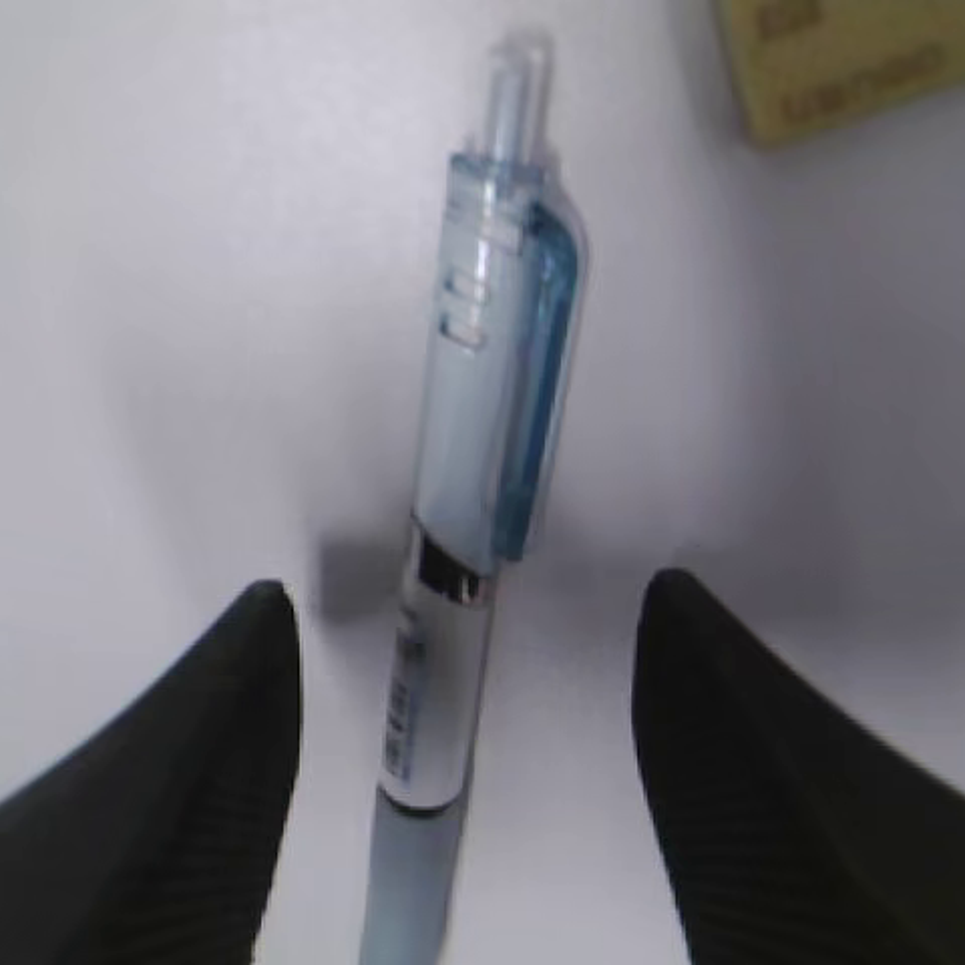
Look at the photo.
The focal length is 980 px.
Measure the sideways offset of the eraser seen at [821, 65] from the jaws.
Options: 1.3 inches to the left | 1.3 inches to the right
1.3 inches to the right
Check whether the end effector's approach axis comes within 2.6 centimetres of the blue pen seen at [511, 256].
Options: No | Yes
No
